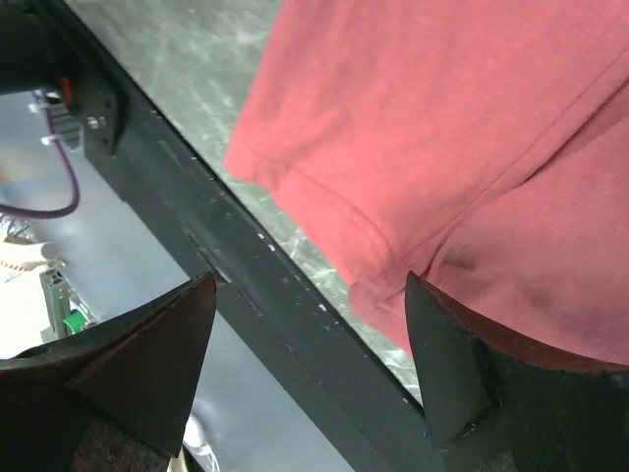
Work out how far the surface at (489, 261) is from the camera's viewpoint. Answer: 17.1 cm
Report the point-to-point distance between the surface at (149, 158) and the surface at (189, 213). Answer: 5.5 cm
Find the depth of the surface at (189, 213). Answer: 30.7 cm
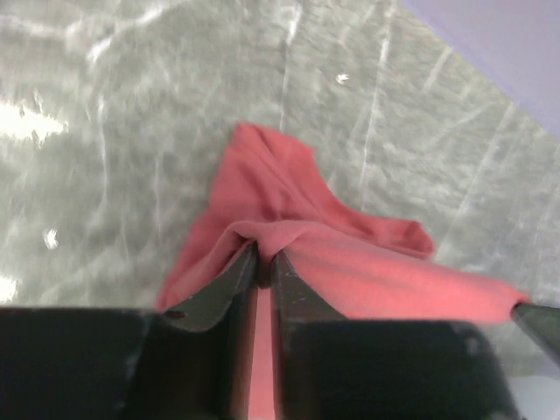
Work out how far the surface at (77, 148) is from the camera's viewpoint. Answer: 21.1 cm
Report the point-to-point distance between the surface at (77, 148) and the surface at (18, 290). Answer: 9.5 cm
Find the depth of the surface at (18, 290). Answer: 20.8 cm
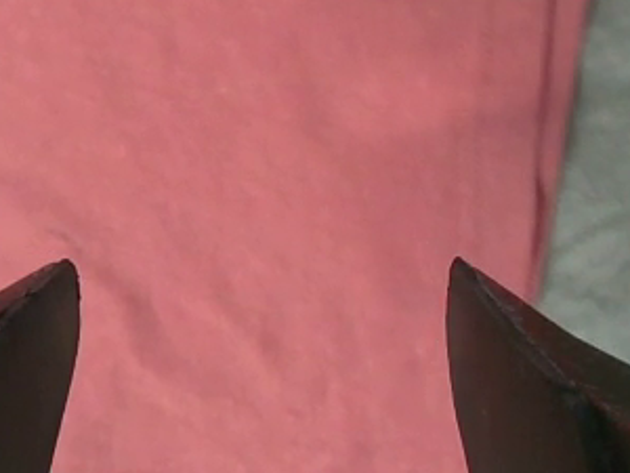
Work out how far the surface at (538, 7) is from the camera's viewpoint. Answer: 21.4 cm
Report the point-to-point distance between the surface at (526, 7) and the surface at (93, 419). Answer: 20.2 cm
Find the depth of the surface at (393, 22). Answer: 22.4 cm
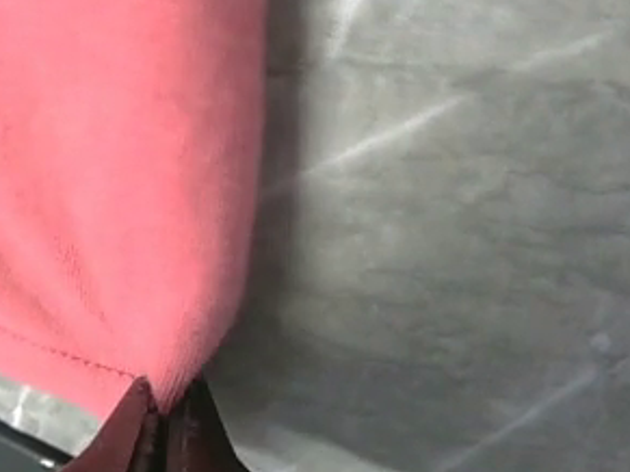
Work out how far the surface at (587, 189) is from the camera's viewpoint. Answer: 9.5 cm
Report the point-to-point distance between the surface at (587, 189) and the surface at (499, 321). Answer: 2.3 cm
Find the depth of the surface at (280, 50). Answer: 10.0 cm
